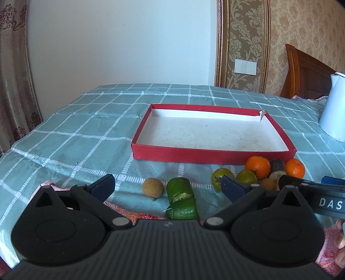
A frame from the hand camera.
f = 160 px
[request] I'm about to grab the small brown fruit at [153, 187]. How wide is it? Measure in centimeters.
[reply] 2.9 centimeters
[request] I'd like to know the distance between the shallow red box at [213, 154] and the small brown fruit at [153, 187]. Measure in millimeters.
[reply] 111 millimeters
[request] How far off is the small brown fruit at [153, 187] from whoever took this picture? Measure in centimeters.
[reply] 19.9 centimeters
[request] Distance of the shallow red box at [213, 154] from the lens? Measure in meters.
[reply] 0.249 meters
